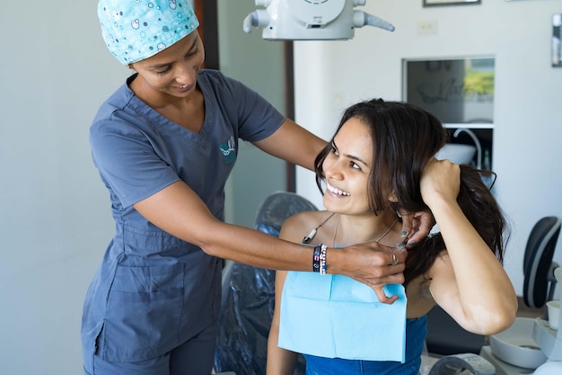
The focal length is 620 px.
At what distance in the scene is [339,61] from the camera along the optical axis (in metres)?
3.97

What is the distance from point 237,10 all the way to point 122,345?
2.26 m

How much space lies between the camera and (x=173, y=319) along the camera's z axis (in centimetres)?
130

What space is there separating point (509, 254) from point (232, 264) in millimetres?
2635

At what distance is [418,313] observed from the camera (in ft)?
4.38

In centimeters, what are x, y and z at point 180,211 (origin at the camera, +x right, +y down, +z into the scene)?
(-18, 4, 110)

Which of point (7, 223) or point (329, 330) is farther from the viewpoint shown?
point (7, 223)

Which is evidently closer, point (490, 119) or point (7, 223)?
point (7, 223)

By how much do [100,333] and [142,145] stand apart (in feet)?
1.31

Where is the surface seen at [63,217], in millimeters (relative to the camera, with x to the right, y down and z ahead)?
(-671, 91, 1920)

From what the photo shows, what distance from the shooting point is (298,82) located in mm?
4105

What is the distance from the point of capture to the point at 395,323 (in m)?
1.21

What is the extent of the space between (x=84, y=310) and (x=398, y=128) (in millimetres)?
759

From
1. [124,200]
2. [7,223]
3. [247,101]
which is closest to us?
[124,200]

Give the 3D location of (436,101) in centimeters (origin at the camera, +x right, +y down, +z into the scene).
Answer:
(100, -55, 399)

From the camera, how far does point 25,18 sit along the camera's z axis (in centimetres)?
175

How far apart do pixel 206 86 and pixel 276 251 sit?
0.45 metres

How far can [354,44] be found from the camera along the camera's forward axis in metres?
3.91

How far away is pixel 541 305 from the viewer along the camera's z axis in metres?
2.42

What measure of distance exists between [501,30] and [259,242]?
2.97m

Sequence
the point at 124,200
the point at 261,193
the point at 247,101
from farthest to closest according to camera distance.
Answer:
1. the point at 261,193
2. the point at 247,101
3. the point at 124,200

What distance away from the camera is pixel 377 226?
1.39 meters
